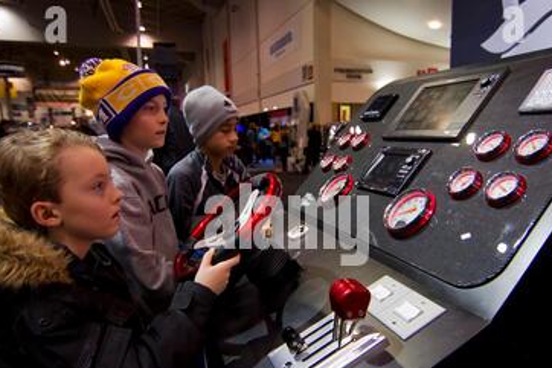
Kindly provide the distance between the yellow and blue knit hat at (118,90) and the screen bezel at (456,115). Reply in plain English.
Straight-line distance, the yellow and blue knit hat at (118,90) to the screen bezel at (456,115): 0.92 m.
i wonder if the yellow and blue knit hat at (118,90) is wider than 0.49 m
No.
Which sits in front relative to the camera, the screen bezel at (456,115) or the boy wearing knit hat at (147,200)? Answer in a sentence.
Of the screen bezel at (456,115) and the boy wearing knit hat at (147,200), the one in front from the camera's view is the screen bezel.
